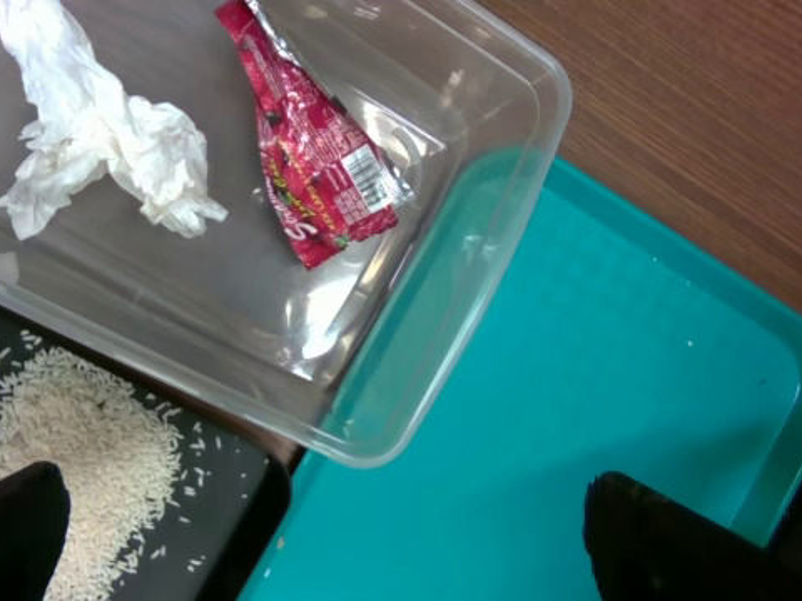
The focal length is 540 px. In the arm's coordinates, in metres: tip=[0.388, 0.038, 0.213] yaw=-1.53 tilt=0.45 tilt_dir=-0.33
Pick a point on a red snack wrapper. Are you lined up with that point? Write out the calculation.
Red snack wrapper: pixel (333, 189)
Spot straight below the gripper: (261, 346)
Offset right in the picture ≈ 0.036 m
Offset up in the picture ≈ 0.086 m
Picture right, in the arm's axes = (cos(yaw), sin(yaw)) = (cos(-1.53), sin(-1.53)) = (0.041, -0.999)
Picture up, in the arm's axes = (-sin(yaw), cos(yaw)) = (0.999, 0.041)
Move = offset right × picture right + offset up × picture up = 0.036 × (0.041, -0.999) + 0.086 × (0.999, 0.041) = (0.087, -0.032) m
Target = tip + move = (0.388, 0.038) + (0.087, -0.032) = (0.475, 0.006) m
Distance to move = √(0.087² + (-0.032)²) = 0.093 m
Lined up (within 0.02 m)? 0.093 ≥ 0.02, so no
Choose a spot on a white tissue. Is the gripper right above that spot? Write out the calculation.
White tissue: pixel (99, 134)
Spot straight below the gripper: (261, 346)
Offset right in the picture ≈ -0.075 m
Offset up in the picture ≈ 0.102 m
Picture right, in the arm's axes = (cos(yaw), sin(yaw)) = (cos(-1.53), sin(-1.53)) = (0.041, -0.999)
Picture up, in the arm's axes = (-sin(yaw), cos(yaw)) = (0.999, 0.041)
Move = offset right × picture right + offset up × picture up = -0.075 × (0.041, -0.999) + 0.102 × (0.999, 0.041) = (0.099, 0.079) m
Target = tip + move = (0.388, 0.038) + (0.099, 0.079) = (0.487, 0.117) m
Distance to move = √(0.099² + 0.079²) = 0.127 m
Lined up (within 0.02 m)? 0.127 ≥ 0.02, so no
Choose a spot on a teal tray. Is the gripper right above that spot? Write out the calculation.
Teal tray: pixel (640, 369)
Spot straight below the gripper: (261, 346)
Offset right in the picture ≈ 0.245 m
Offset up in the picture ≈ -0.018 m
Picture right, in the arm's axes = (cos(yaw), sin(yaw)) = (cos(-1.53), sin(-1.53)) = (0.041, -0.999)
Picture up, in the arm's axes = (-sin(yaw), cos(yaw)) = (0.999, 0.041)
Move = offset right × picture right + offset up × picture up = 0.245 × (0.041, -0.999) + (-0.018) × (0.999, 0.041) = (-0.008, -0.245) m
Target = tip + move = (0.388, 0.038) + (-0.008, -0.245) = (0.380, -0.207) m
Distance to move = √((-0.008)² + (-0.245)²) = 0.245 m
Lined up (within 0.02 m)? 0.245 ≥ 0.02, so no
